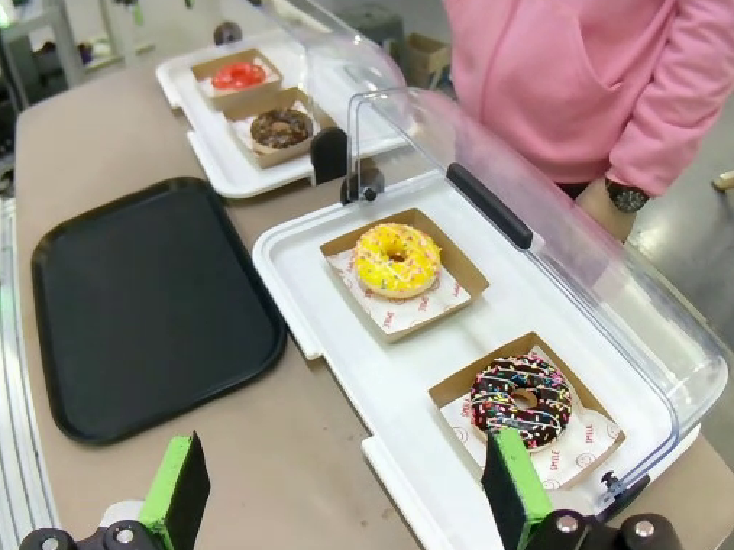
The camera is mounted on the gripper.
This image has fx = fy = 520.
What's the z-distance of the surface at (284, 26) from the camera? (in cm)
approximately 62.8 cm
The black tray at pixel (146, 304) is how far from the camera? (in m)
approximately 0.562 m
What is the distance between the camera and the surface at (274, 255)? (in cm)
approximately 59.1 cm
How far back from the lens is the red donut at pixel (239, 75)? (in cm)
approximately 83.1 cm
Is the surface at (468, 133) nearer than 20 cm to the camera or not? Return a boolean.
false
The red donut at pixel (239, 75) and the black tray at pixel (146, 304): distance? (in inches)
approximately 18.1 in
